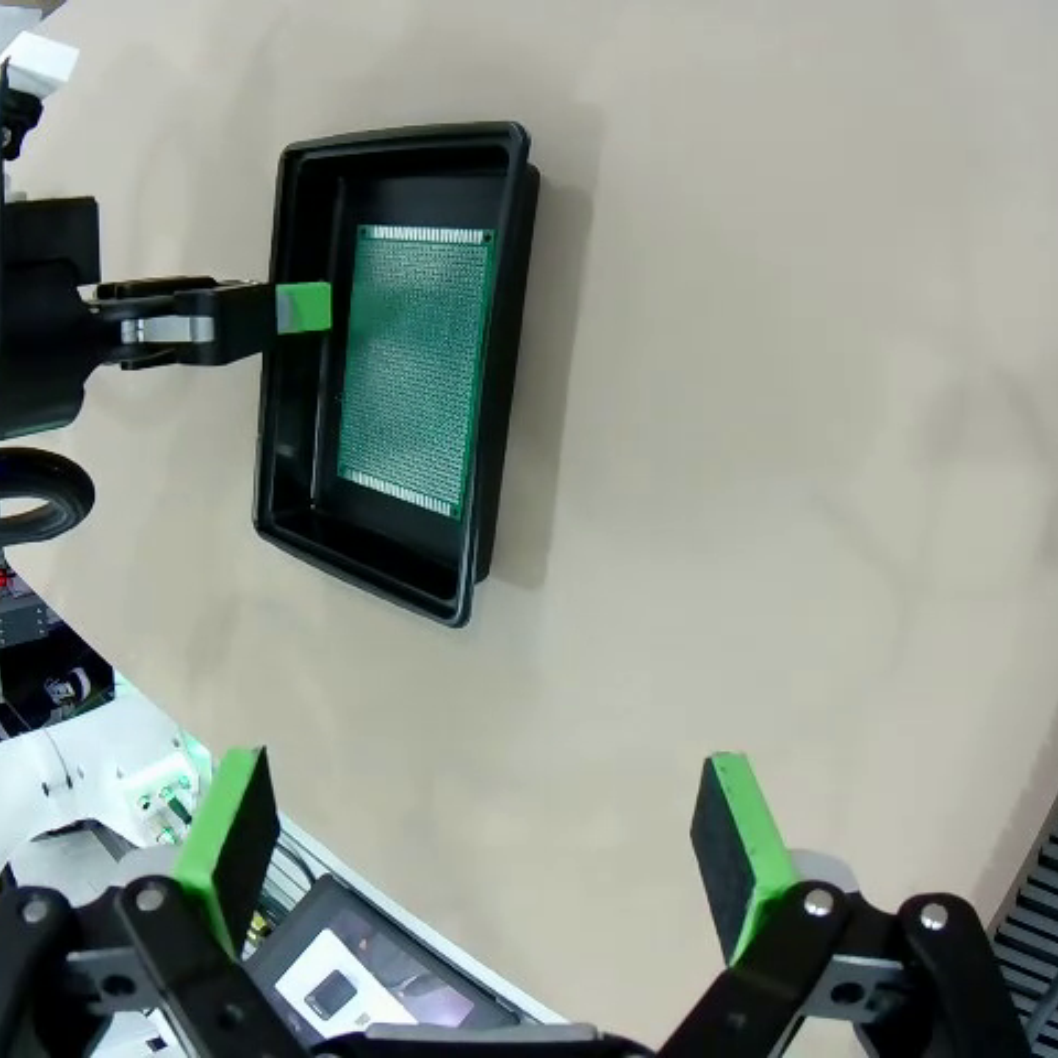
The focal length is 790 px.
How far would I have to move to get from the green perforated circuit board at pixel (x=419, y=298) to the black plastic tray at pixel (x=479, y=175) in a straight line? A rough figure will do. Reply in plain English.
roughly 6 cm
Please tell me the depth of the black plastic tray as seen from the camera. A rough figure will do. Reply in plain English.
Estimated at 29 cm.
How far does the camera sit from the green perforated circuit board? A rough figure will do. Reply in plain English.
32 cm.
